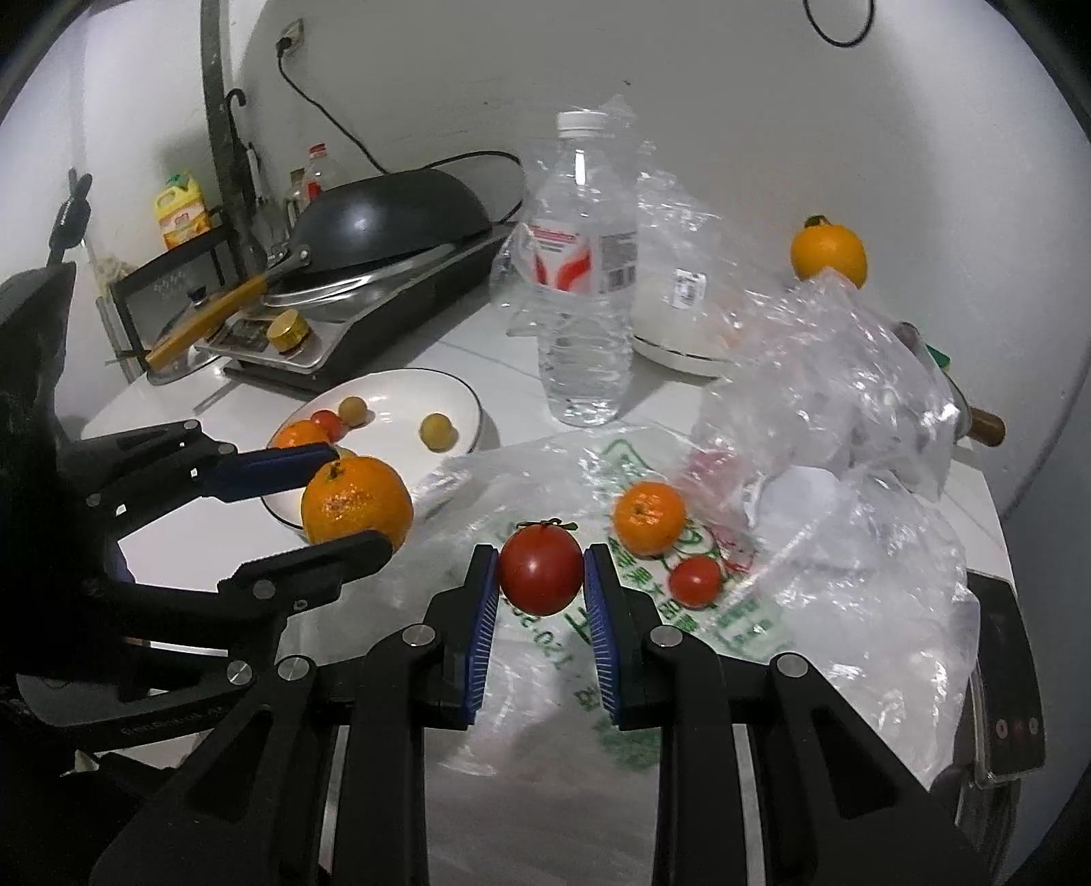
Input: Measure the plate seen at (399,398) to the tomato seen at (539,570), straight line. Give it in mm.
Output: 272 mm.
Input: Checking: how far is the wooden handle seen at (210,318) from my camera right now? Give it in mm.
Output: 363 mm.
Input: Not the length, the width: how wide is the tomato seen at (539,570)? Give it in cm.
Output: 2.6 cm.
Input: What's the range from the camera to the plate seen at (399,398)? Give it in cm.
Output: 34.6 cm.
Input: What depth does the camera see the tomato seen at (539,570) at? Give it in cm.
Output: 11.4 cm.
